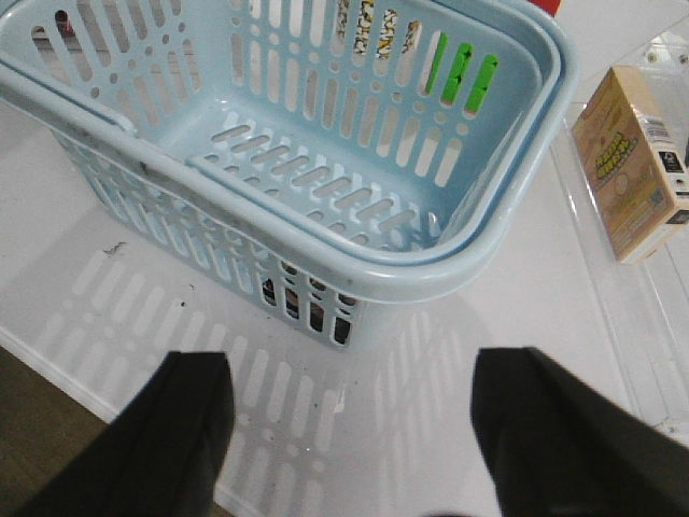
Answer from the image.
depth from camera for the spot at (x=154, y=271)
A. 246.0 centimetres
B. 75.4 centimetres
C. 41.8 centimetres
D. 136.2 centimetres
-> C
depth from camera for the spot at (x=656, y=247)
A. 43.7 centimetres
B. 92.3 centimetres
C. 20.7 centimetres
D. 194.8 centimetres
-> A
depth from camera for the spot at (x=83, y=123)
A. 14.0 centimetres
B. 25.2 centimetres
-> B
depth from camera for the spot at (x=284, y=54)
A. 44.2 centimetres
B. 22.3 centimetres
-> A
